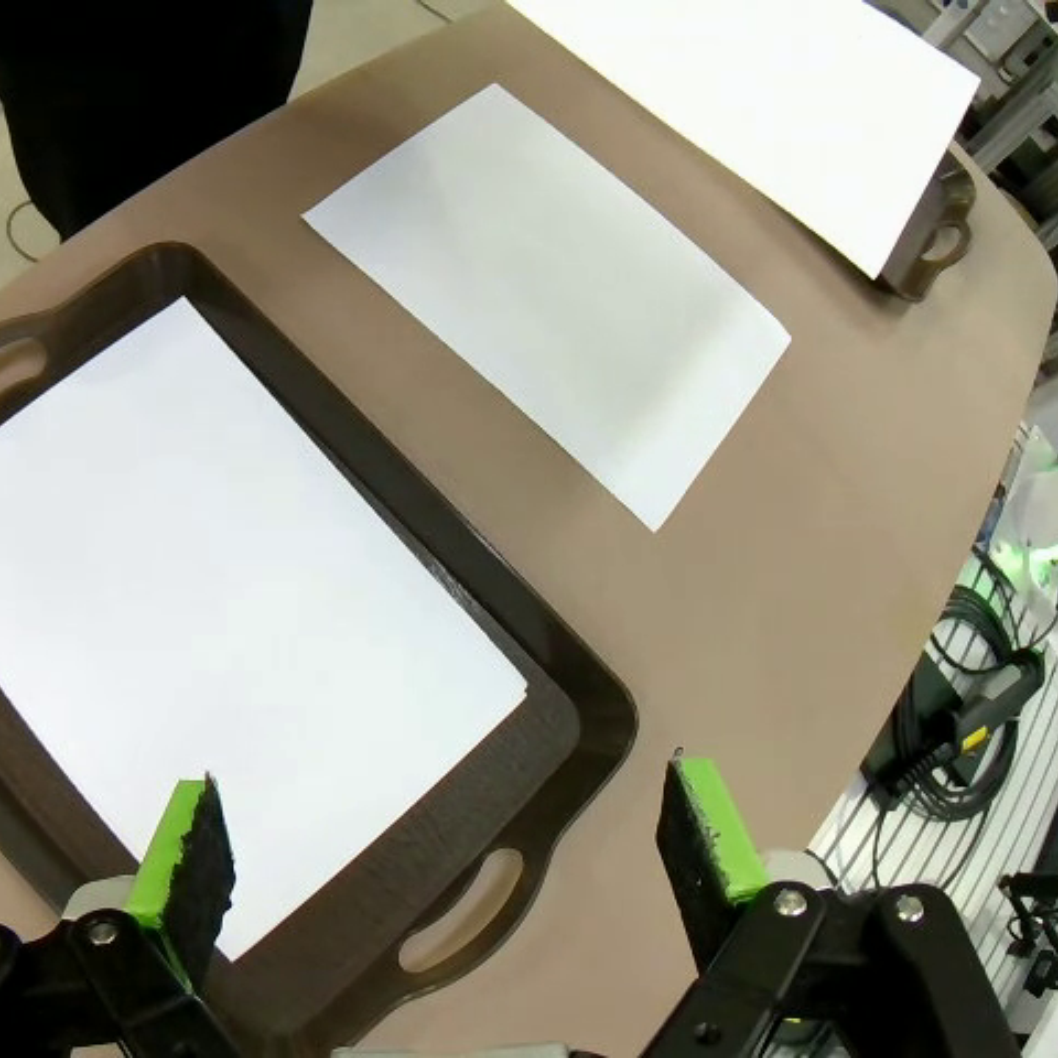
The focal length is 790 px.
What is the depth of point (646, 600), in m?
0.463
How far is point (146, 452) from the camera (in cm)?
41.3
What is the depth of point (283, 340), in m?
0.422
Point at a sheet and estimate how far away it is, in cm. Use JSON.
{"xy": [150, 556], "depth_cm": 40.2}
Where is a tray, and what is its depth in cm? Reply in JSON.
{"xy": [322, 979], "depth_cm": 37.3}
